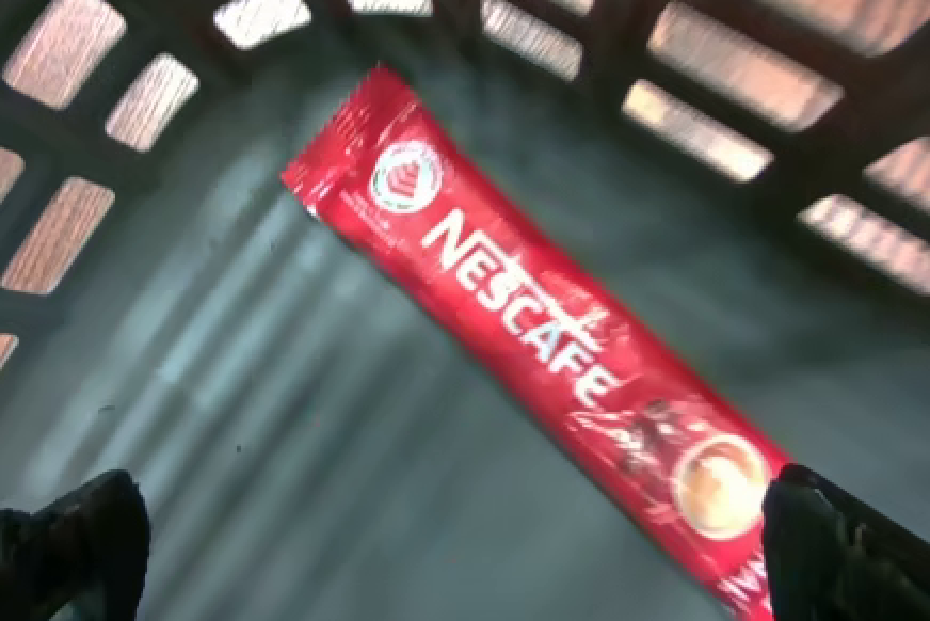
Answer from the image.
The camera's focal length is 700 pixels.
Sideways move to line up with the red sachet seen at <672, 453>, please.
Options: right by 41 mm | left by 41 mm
right by 41 mm
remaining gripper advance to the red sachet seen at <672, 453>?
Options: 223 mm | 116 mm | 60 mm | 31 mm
31 mm
